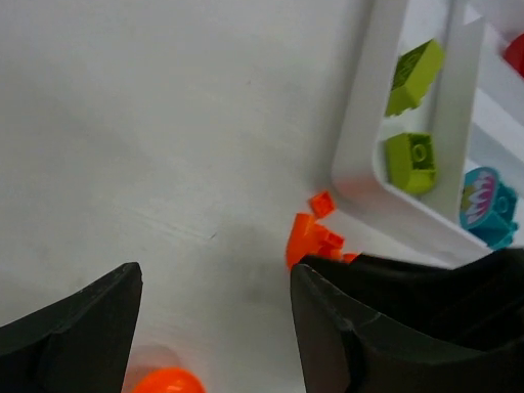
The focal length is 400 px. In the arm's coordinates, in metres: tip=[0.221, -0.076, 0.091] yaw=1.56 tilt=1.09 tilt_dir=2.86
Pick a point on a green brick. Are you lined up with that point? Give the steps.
Green brick: pixel (420, 66)
Spot straight below the gripper: (153, 275)
Error right in the picture ≈ 0.197 m
Error up in the picture ≈ 0.162 m
Picture right, in the arm's axes = (cos(yaw), sin(yaw)) = (cos(1.56), sin(1.56)) = (0.011, 1.000)
Picture up, in the arm's axes = (-sin(yaw), cos(yaw)) = (-1.000, 0.011)
Move = error right · picture right + error up · picture up = 0.197 · (0.011, 1.000) + 0.162 · (-1.000, 0.011) = (-0.160, 0.199) m
Target = tip + move = (0.221, -0.076) + (-0.160, 0.199) = (0.061, 0.123) m
Distance to move = √((-0.160)² + 0.199²) = 0.255 m
Lined up (within 0.02 m)? 0.255 ≥ 0.02, so no
